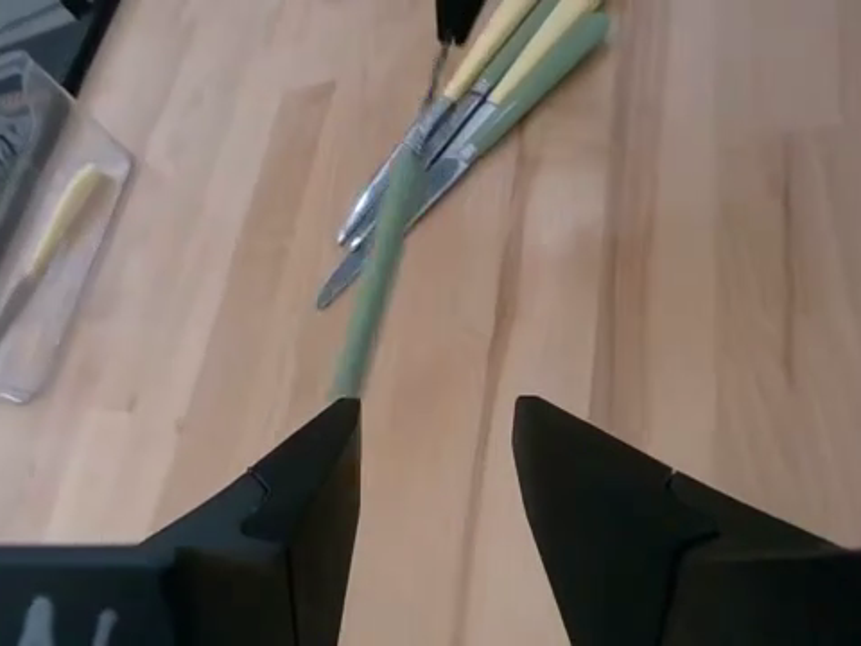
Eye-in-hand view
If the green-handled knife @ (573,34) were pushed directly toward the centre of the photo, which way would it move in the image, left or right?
left
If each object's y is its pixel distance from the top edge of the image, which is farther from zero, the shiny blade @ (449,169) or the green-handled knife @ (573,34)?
the shiny blade
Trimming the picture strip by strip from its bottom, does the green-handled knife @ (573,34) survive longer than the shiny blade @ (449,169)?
yes
